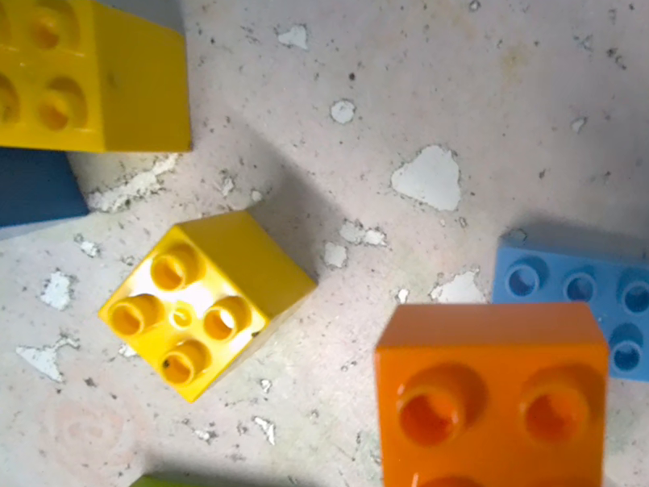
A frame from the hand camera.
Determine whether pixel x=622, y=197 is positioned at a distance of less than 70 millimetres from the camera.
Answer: No.
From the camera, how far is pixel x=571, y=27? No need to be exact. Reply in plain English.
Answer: Estimated at 147 millimetres.
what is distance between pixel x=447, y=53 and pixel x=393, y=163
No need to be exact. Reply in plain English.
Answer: Approximately 34 millimetres.
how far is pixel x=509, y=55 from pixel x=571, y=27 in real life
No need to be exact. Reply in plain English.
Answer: That's roughly 19 millimetres.
